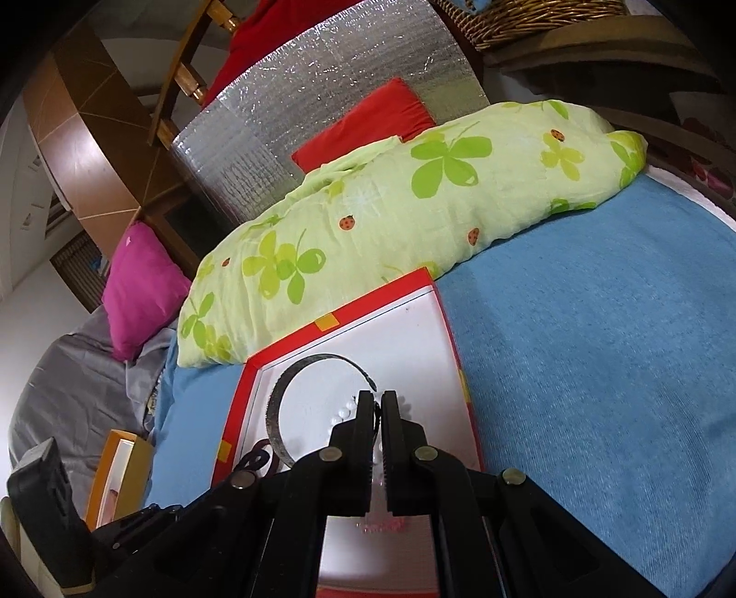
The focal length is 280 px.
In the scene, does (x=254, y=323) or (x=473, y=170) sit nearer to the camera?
(x=473, y=170)

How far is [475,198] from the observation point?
9.78 inches

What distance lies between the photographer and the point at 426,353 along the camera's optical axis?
9.21 inches

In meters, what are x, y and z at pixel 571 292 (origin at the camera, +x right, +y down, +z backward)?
(0.168, -0.026, -0.196)

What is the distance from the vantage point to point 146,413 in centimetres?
52.2

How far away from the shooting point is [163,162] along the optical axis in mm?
723

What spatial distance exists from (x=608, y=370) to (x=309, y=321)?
0.322 metres

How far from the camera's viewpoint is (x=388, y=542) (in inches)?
5.61

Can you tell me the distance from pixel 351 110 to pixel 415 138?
520 millimetres

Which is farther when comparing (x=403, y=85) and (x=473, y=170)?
(x=403, y=85)

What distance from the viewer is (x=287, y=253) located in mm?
358

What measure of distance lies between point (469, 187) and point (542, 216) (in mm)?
89

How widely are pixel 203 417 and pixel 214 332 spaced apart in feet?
0.482

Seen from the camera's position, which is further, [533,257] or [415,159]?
[415,159]

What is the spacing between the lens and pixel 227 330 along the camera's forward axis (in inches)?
15.14

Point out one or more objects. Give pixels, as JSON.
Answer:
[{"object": "thin metal bangle", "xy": [273, 408]}, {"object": "orange box", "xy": [117, 473]}]

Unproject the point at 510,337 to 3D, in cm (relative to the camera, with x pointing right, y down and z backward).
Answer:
(10.9, 1.1, -20.5)

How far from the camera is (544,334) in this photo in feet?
0.619
